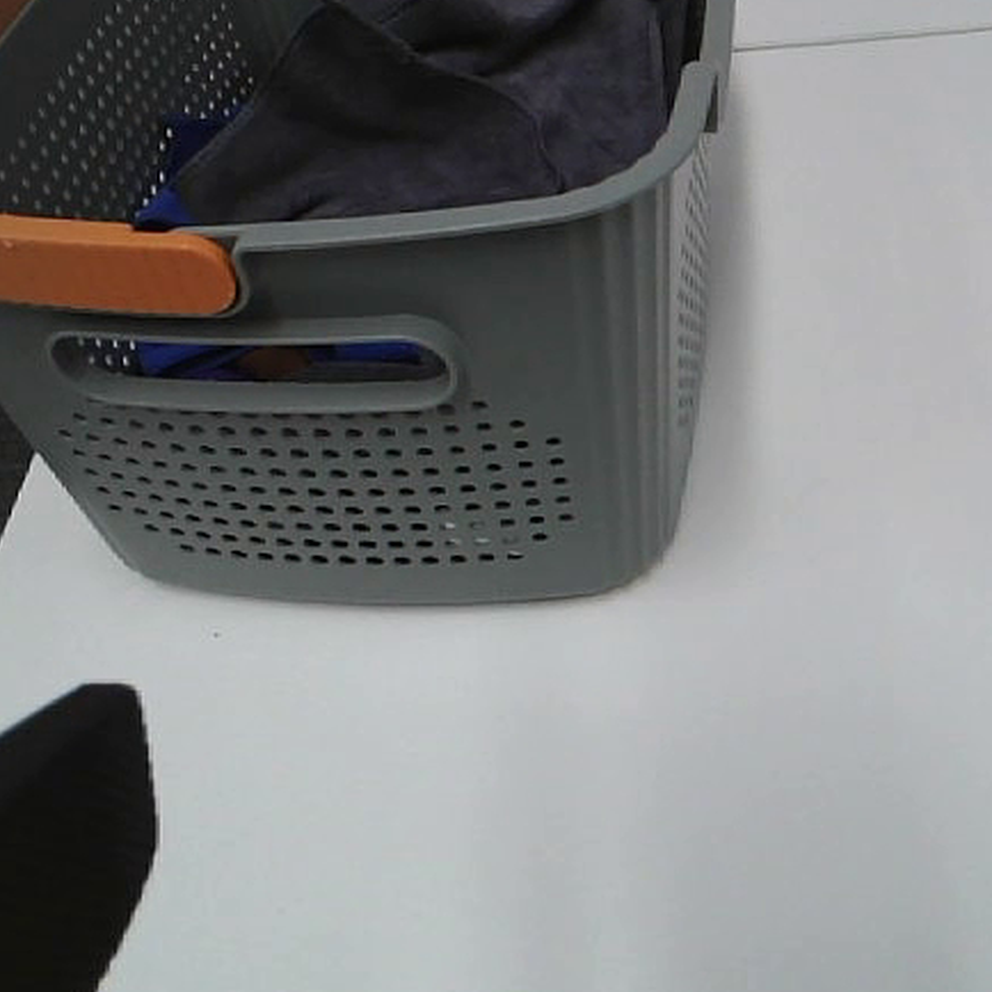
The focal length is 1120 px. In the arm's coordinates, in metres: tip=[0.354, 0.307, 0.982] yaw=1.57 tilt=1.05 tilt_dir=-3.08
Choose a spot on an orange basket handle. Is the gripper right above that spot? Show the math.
Orange basket handle: pixel (42, 250)
Going straight down, the gripper lands: below the image
Offset right in the image ≈ -0.149 m
Offset up in the image ≈ 0.177 m
Image right, in the arm's axes = (cos(yaw), sin(yaw)) = (cos(1.57), sin(1.57)) = (0.001, 1.000)
Image up, in the arm's axes = (-sin(yaw), cos(yaw)) = (-1.000, 0.001)
Move = offset right * image right + offset up * image up = -0.149 * (0.001, 1.000) + 0.177 * (-1.000, 0.001) = (-0.177, -0.149) m
Target = tip + move = (0.354, 0.307) + (-0.177, -0.149) = (0.177, 0.158) m
Distance to move = sqrt((-0.177)^2 + (-0.149)^2) = 0.231 m
Lined up (within 0.02 m)? 0.231 >= 0.02, so no
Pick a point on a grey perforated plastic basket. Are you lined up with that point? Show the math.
Grey perforated plastic basket: pixel (385, 481)
Going straight down, the gripper lands: below the image
Offset right in the image ≈ -0.082 m
Offset up in the image ≈ 0.178 m
Image right, in the arm's axes = (cos(yaw), sin(yaw)) = (cos(1.57), sin(1.57)) = (0.001, 1.000)
Image up, in the arm's axes = (-sin(yaw), cos(yaw)) = (-1.000, 0.001)
Move = offset right * image right + offset up * image up = -0.082 * (0.001, 1.000) + 0.178 * (-1.000, 0.001) = (-0.178, -0.082) m
Target = tip + move = (0.354, 0.307) + (-0.178, -0.082) = (0.176, 0.225) m
Distance to move = sqrt((-0.178)^2 + (-0.082)^2) = 0.196 m
Lined up (within 0.02 m)? 0.196 >= 0.02, so no
